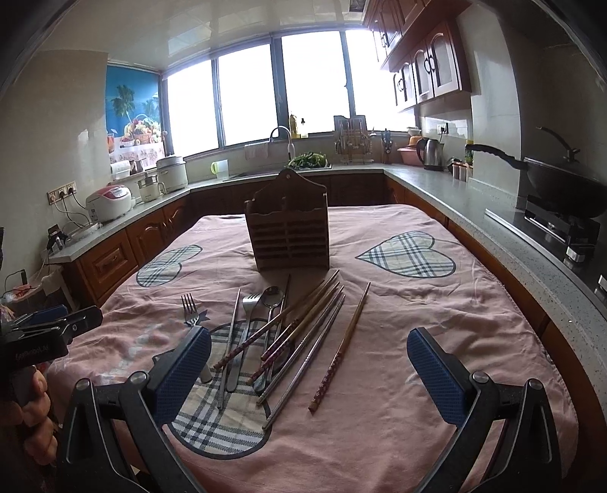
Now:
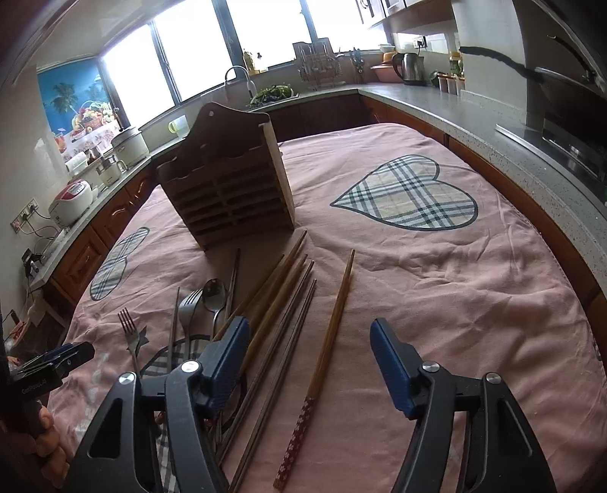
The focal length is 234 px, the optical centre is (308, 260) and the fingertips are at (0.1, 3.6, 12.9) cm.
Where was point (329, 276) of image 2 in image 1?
[352, 295]
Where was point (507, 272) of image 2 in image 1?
[467, 302]
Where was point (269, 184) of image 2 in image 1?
[321, 234]
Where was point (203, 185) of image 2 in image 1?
[276, 224]
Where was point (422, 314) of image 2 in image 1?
[408, 316]
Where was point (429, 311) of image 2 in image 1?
[413, 315]
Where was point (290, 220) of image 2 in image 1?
[328, 262]
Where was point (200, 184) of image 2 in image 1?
[274, 222]
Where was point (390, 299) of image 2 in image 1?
[389, 308]
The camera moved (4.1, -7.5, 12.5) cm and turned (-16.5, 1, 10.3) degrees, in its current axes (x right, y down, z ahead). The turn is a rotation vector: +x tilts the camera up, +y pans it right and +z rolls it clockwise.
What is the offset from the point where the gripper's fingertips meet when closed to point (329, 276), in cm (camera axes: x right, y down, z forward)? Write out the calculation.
Match in image 1: (352, 295)
Lens distortion: small
With the camera's turn undone = (352, 295) rotated by (16.5, -1, -10.3) degrees = (347, 219)
Disparity in y = 219 − 276 = -57 px
Pixels from centre = 219 − 260 = -41 px
Depth = (focal length × move down − pixels from centre × move ahead) / disparity = (234 × (-7.5) − (-41) × 12.5) / (-57) = (-1755 − (-512.5)) / (-57) = -1242.5 / (-57) = 21.8 cm
Right of the camera = (x − centre x) × depth / focal length = (329 − 308) × 21.8 / 234 = 2.0 cm
Down from the camera = (y − centre y) × depth / focal length = (276 − 260) × 21.8 / 234 = 1.5 cm
Offset = (right, down, depth) − fingertips = (2.0, 1.5, 21.8) − (0.1, 3.6, 12.9) = (1.9, -2.1, 8.9) cm
Between the fingers? no
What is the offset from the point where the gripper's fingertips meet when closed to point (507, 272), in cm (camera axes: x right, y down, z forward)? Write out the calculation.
Match in image 1: (467, 302)
Lens distortion: large, but it has little effect on this depth
With the camera's turn undone = (467, 302) rotated by (16.5, -1, -10.3) degrees = (461, 206)
Disparity in y = 206 − 272 = -66 px
Pixels from centre = 206 − 260 = -54 px
Depth = (focal length × move down − pixels from centre × move ahead) / disparity = (234 × (-7.5) − (-54) × 12.5) / (-66) = (-1755 − (-675)) / (-66) = -1080 / (-66) = 16.4 cm
Right of the camera ≈ 19.2 cm
Down from the camera ≈ 1.2 cm
Offset = (right, down, depth) − fingertips = (19.2, 1.2, 16.4) − (0.1, 3.6, 12.9) = (19.1, -2.4, 3.5) cm
Between the fingers? no
